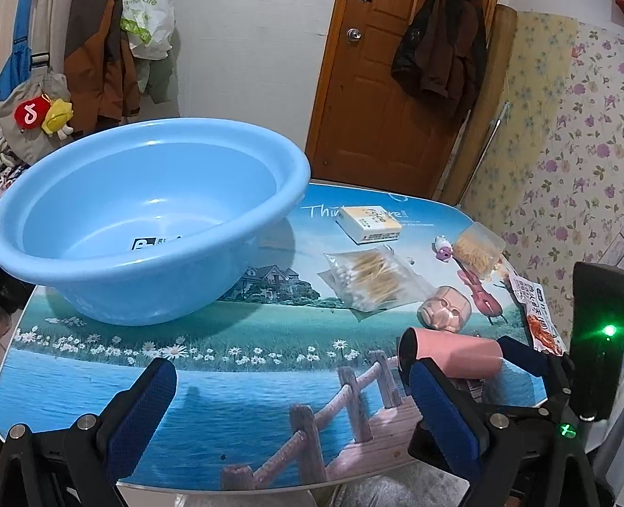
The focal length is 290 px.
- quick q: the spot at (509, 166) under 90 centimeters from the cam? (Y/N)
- N
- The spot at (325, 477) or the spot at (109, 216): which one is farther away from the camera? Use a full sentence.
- Comparing the spot at (109, 216) and the spot at (325, 477), the more distant object is the spot at (109, 216).
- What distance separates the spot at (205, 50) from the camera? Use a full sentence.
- Along the camera's viewing axis, the spot at (205, 50) is 112.9 centimeters out.
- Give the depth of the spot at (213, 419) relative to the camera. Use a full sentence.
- The distance from the camera to the spot at (213, 419) comes out to 14.1 centimeters.
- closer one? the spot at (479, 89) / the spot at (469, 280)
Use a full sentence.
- The spot at (479, 89) and the spot at (469, 280) differ in depth, and the closer of them is the spot at (469, 280).
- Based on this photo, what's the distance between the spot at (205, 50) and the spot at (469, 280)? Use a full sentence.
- Between the spot at (205, 50) and the spot at (469, 280), the distance is 154.1 centimeters.
